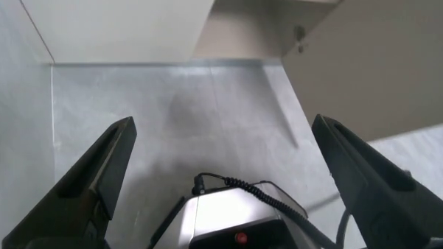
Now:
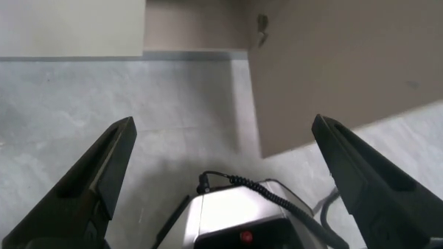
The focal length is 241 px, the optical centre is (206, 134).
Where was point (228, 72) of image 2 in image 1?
[259, 78]
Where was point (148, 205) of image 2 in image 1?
hidden
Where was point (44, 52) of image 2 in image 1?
[104, 58]
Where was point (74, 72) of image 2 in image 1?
[121, 77]
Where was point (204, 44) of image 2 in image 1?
[244, 53]
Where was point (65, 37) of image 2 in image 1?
[128, 45]
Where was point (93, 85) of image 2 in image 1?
[139, 89]
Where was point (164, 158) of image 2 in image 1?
[205, 159]
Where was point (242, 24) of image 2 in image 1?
[276, 34]
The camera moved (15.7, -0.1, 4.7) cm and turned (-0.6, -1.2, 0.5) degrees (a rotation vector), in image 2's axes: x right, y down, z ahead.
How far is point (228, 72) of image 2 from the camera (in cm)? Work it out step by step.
Match in image 1: (259, 78)
Lens distortion: small
With the camera's turn undone = (259, 78) rotated by (0.6, 1.2, -0.5) degrees = (264, 75)
Disparity in x = 264 - 228 = 36 px
Pixels from centre = 264 - 206 = 58 px
Depth = (focal length * move right - pixels from centre * move ahead) / disparity = (241 * 15.7 - 58 * 4.7) / 36 = (3783.7 - 272.6) / 36 = 3511.1 / 36 = 97.5 cm
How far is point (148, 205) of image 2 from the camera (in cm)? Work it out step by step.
Match in image 1: hidden, so can't triangulate
Depth by eye ~ 75.4 cm
